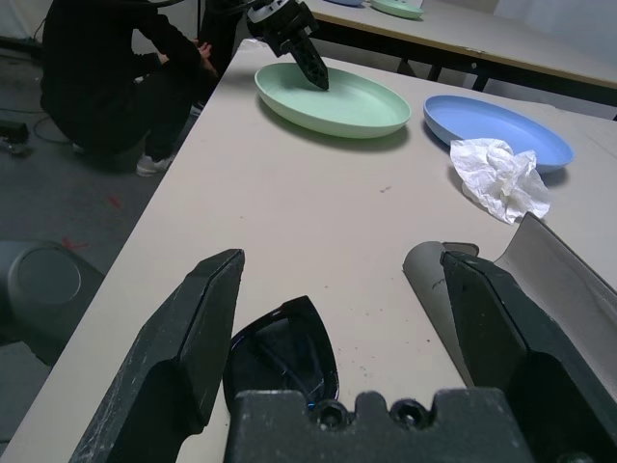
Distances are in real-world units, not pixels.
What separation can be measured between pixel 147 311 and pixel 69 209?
1.174 m

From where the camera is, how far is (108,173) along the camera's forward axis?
1.357 metres

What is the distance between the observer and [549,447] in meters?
0.072

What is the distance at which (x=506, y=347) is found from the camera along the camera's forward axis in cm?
8.3

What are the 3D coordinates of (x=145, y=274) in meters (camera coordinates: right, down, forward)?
(-0.092, 0.025, 0.223)

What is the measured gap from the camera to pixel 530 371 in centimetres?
7.8

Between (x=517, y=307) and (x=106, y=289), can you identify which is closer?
(x=517, y=307)

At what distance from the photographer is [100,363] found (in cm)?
17.8

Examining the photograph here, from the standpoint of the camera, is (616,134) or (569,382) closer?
(569,382)

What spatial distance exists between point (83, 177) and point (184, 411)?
57.19 inches

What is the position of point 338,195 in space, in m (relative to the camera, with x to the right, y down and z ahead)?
(0.031, -0.031, 0.327)

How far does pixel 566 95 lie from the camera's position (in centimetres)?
114.2

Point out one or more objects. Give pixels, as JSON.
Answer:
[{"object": "person", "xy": [115, 68]}]

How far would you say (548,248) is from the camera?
0.230m

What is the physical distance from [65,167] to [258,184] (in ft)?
4.308

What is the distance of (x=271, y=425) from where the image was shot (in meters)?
0.059

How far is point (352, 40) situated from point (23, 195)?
1113 mm

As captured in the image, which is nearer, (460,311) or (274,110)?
(460,311)
